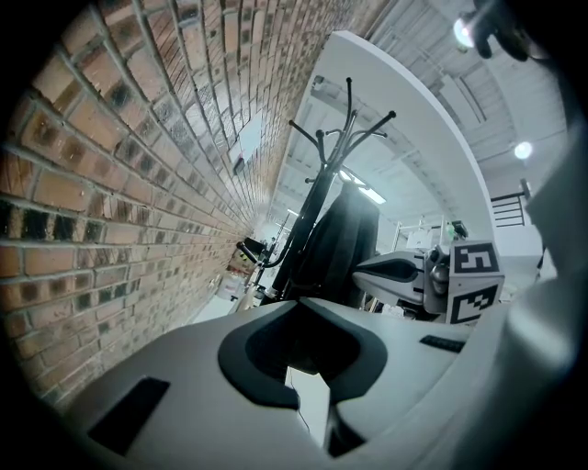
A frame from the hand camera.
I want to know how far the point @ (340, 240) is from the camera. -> Depth: 24.5 cm.
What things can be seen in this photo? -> There is a brick wall, a black coat stand with dark cloth hanging on it, a gripper with black-and-white square markers, and ceiling lights.
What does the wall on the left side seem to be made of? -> It seems to be made of bricks.
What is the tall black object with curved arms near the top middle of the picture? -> It is a coat stand.
